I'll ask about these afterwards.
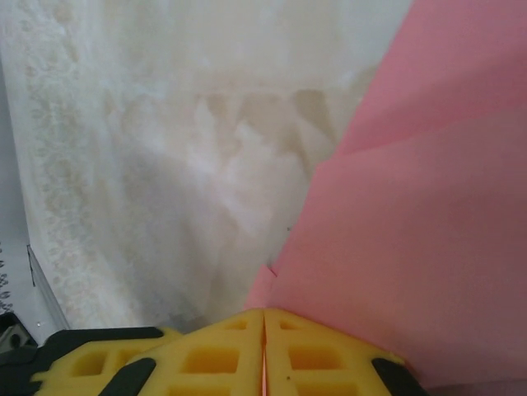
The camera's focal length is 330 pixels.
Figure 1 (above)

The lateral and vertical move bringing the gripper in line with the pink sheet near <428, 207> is 0.028 meters to the right and 0.047 meters up.
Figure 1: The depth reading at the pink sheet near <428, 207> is 0.056 meters.
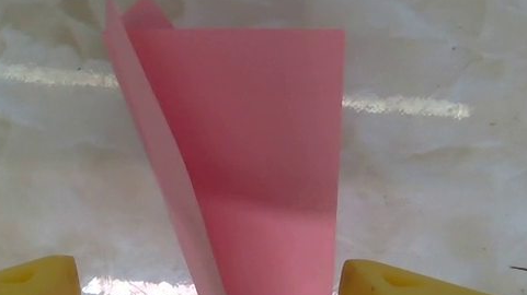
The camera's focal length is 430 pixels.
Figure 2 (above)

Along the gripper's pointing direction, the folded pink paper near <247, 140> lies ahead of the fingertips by 0.045 meters.
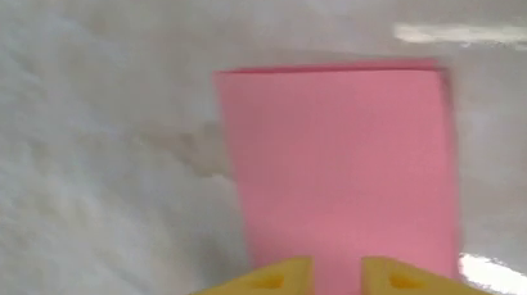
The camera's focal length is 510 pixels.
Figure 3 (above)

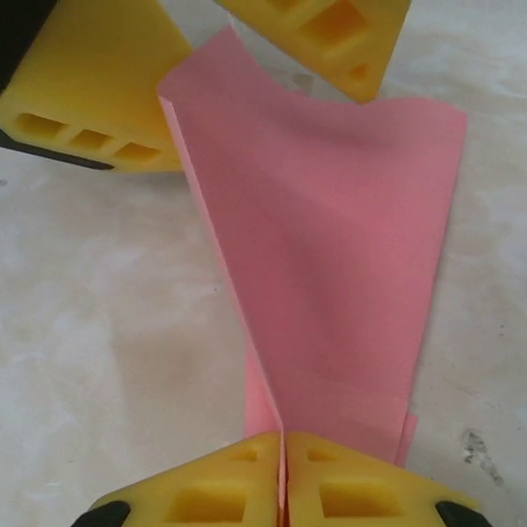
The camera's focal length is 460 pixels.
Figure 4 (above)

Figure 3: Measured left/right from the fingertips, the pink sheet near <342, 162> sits 0.002 meters to the right.
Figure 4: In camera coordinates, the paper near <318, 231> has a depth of 0.134 meters.
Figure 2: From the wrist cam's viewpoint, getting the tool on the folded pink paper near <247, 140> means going up.
